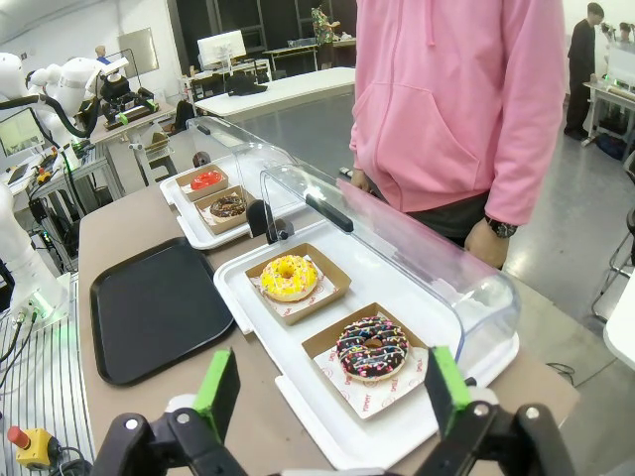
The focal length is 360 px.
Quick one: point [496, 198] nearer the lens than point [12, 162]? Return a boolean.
true

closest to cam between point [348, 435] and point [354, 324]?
point [348, 435]

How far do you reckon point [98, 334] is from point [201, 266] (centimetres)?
25.7

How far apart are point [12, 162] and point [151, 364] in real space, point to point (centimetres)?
280.8

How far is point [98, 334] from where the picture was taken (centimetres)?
60.5

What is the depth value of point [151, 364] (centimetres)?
53.0

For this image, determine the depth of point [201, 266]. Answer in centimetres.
72.7

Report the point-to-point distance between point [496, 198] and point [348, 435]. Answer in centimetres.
40.4

